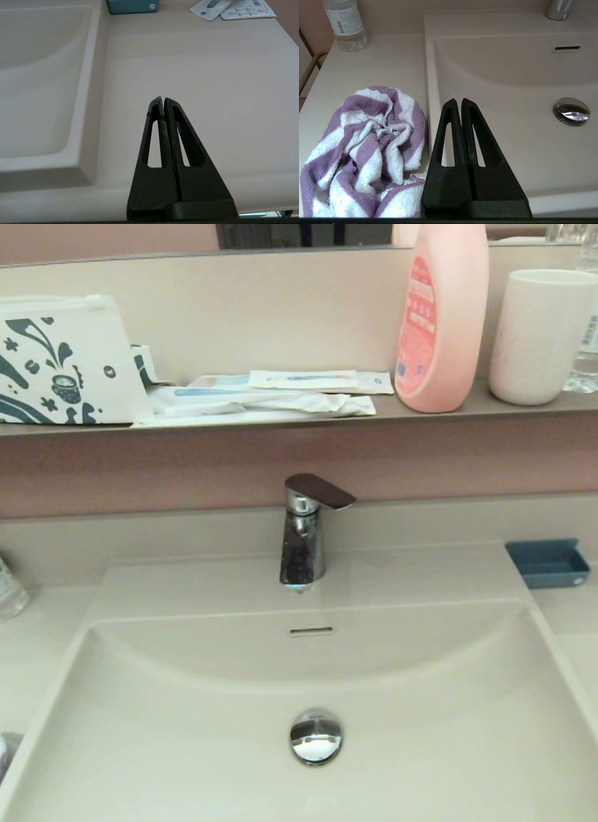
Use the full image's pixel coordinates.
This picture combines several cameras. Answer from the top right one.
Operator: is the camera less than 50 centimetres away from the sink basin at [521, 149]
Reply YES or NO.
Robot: YES
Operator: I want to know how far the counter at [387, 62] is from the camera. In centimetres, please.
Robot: About 43.6 centimetres from the camera.
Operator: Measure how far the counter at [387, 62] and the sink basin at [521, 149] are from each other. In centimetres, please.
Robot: roughly 32.1 centimetres
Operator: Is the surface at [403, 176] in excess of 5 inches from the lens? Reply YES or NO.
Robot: YES
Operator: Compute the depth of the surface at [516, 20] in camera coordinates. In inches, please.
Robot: The surface at [516, 20] sits about 18.4 inches away.
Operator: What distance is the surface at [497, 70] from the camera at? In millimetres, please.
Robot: Estimated at 452 millimetres.
